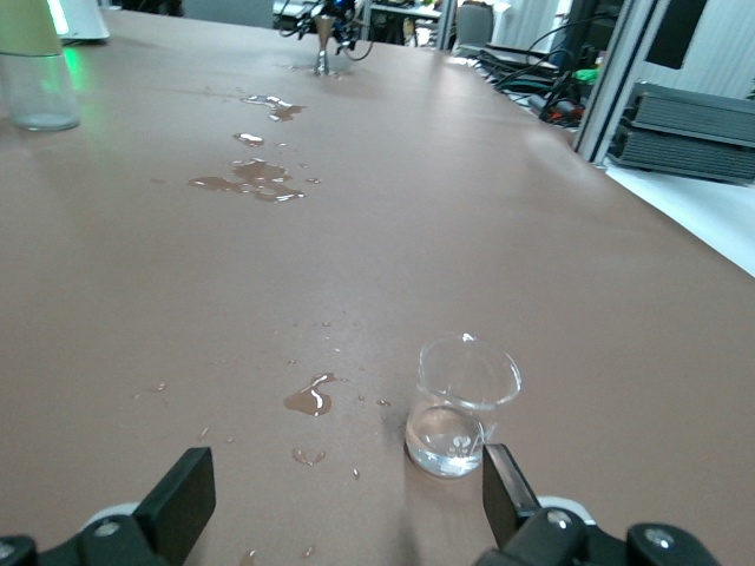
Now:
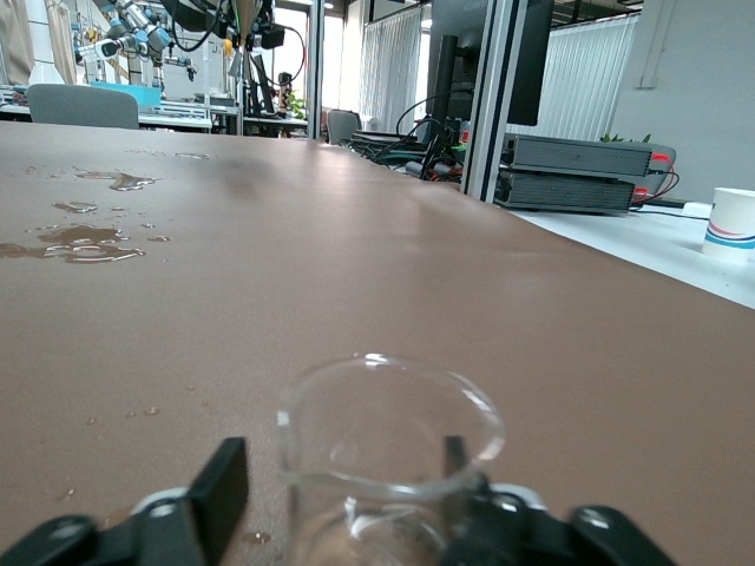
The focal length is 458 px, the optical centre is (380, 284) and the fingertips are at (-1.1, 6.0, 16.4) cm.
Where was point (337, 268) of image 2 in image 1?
[447, 225]
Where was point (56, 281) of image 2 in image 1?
[253, 216]
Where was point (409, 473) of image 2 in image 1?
[472, 397]
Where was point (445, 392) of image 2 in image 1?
[500, 363]
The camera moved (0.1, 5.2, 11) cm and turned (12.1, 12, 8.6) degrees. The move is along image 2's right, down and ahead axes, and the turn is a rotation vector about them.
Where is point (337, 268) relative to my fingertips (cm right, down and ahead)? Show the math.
Match in image 1: (447, 225)
Lens distortion: small
Corrected for the turn = (447, 225) rotated by (-12.1, -12, -8.6) degrees = (348, 320)
Parallax in y = 320 − 268 = 52 px
Pixels from centre = 320 − 284 = 36 px
Depth = (focal length × move down − pixels from centre × move ahead) ÷ parallax = (458 × 5.2 − 36 × 11) ÷ 52 = (2381.6 − 396) ÷ 52 = 1985.6 ÷ 52 = 38.2 cm
Right of the camera = (x − centre x) × depth ÷ focal length = (337 − 380) × 38.2 ÷ 458 = -3.6 cm
Down from the camera = (y − centre y) × depth ÷ focal length = (268 − 284) × 38.2 ÷ 458 = -1.3 cm
From the fingertips = (right, down, depth) − fingertips = (-3.6, -1.3, 38.2) − (-1.1, 6.0, 16.4) = (-2.5, -7.3, 21.8) cm
Between the fingers? no
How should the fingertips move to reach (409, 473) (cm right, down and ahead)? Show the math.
Match in image 1: (472, 397)
Lens distortion: small, but the shift is too small to rely on once the turn is undone
Estimated depth ≈ 16.2 cm
Right of the camera = (x − centre x) × depth ÷ focal length = (409 − 380) × 16.2 ÷ 458 = 1.0 cm
Down from the camera = (y − centre y) × depth ÷ focal length = (473 − 284) × 16.2 ÷ 458 = 6.7 cm
From the fingertips = (right, down, depth) − fingertips = (1.0, 6.7, 16.2) − (-1.1, 6.0, 16.4) = (2.1, 0.7, -0.2) cm
Between the fingers? maybe
